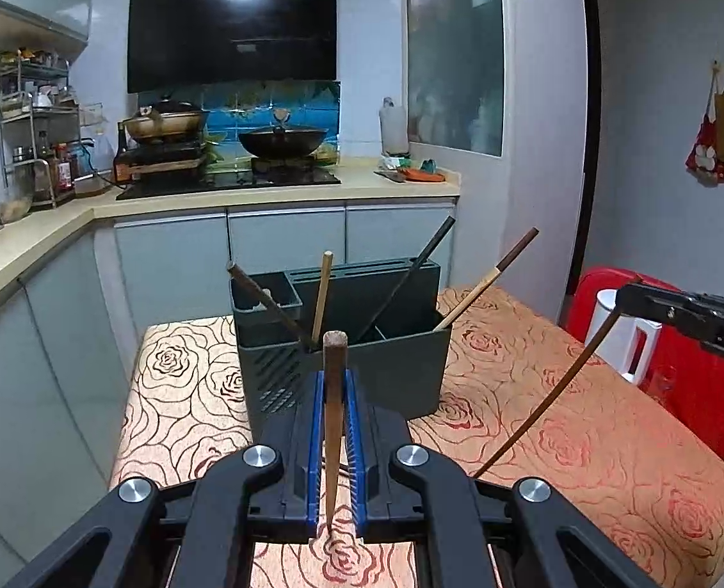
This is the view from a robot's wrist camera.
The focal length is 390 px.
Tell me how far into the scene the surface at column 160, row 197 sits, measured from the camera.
105.3 cm
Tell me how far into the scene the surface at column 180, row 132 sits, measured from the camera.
115.1 cm
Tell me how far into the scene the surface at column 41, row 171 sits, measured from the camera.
94.4 cm
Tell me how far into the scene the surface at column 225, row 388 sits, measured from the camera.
45.9 cm
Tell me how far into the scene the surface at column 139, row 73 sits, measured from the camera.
118.0 cm
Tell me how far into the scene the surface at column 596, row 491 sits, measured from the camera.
31.3 cm
